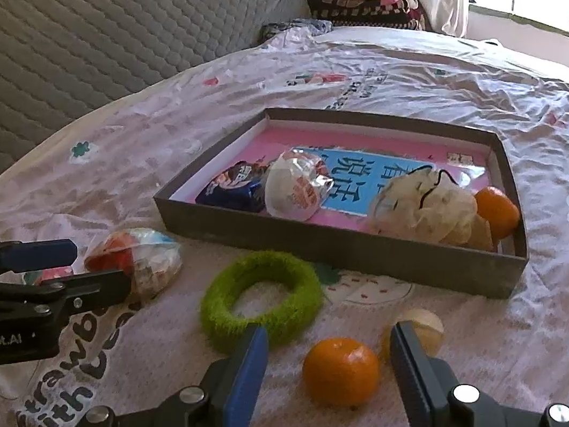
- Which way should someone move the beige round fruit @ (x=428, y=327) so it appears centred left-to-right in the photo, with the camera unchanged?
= left
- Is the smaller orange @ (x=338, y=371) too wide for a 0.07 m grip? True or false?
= false
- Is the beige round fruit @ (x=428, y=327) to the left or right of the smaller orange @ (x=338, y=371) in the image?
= right
